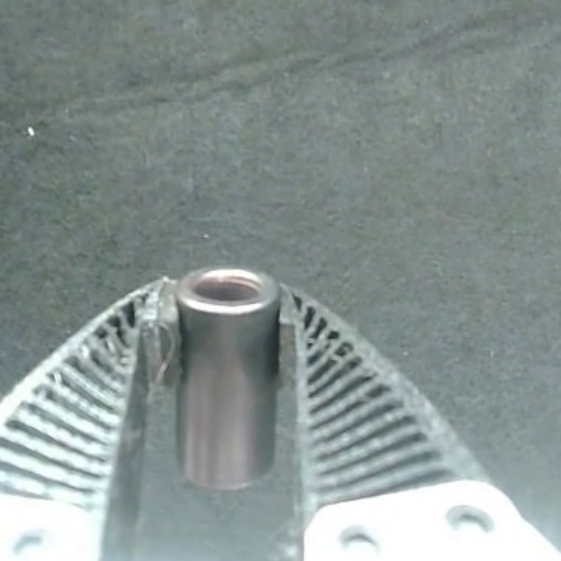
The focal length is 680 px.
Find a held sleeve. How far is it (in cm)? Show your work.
Pixel: (226, 402)
Opposite edges: (228, 269), (228, 489)
Apparent span = 489 − 269 = 220 px
Real span ≈ 4.1 cm
Distance = focal length × real span ÷ apparent span = 680 × 4.1 ÷ 220 = 12.7 cm
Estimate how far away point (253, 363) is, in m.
0.124
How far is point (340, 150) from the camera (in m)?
0.228
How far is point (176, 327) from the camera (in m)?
0.124
